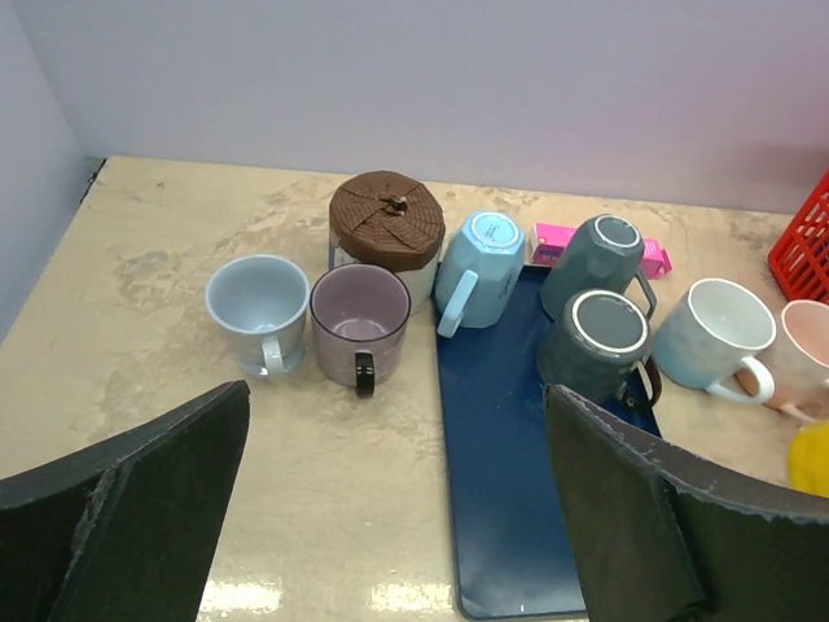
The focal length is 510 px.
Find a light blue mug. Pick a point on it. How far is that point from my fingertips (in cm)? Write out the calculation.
Where the fingertips would meet: pixel (394, 398), depth ≈ 14.8 cm
Light blue mug: pixel (482, 264), depth ≈ 47.6 cm
Forward = object depth − fingertip depth = 47.6 − 14.8 = 32.8 cm
Right of the fingertips ≈ 6.4 cm
Down from the fingertips ≈ -7.2 cm
Total distance = √(forward² + right² + down²) = √(32.8² + 6.4² + (-7.2)²) = 34.2 cm
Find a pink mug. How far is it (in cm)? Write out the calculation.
Pixel: (360, 303)
Edges: (341, 384), (369, 264)
Apparent size = √((369 − 341)² + (384 − 264)²) = 123 px
Real size ≈ 11.5 cm
Depth = focal length × real size / apparent size = 510 × 11.5 / 123 = 47.7 cm
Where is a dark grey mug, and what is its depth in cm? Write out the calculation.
Pixel: (597, 342)
Edges: (552, 326), (655, 367)
Apparent size = √((655 − 552)² + (367 − 326)²) = 111 px
Real size ≈ 9.9 cm
Depth = focal length × real size / apparent size = 510 × 9.9 / 111 = 45.5 cm
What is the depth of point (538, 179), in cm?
69.9
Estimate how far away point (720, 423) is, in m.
0.517
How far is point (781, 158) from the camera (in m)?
0.683
